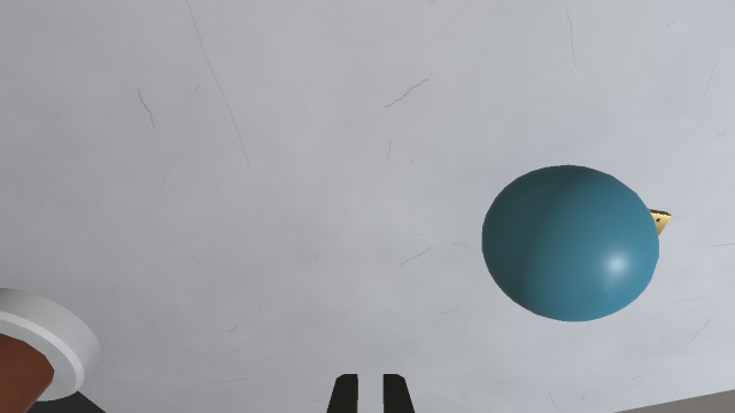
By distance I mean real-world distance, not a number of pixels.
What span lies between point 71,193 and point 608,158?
10.82 inches

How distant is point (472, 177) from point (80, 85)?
188 mm

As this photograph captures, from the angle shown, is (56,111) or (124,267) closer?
(56,111)

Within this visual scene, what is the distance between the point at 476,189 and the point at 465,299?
0.248 ft

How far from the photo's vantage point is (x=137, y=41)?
0.155m

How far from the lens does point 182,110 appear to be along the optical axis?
0.556 ft

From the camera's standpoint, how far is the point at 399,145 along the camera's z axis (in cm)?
17.4

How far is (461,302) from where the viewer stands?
0.730ft

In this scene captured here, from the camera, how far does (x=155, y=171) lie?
0.186m

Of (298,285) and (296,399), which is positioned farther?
(296,399)

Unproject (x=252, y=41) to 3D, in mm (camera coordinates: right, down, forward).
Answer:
(-49, -70, 154)

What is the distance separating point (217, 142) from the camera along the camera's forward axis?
0.177 metres

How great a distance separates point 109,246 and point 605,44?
271 mm

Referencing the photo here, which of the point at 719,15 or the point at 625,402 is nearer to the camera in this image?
the point at 719,15

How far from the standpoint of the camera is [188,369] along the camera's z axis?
264mm

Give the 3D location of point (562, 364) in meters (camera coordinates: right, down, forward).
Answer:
(0.133, 0.108, 0.247)

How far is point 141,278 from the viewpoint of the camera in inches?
8.74
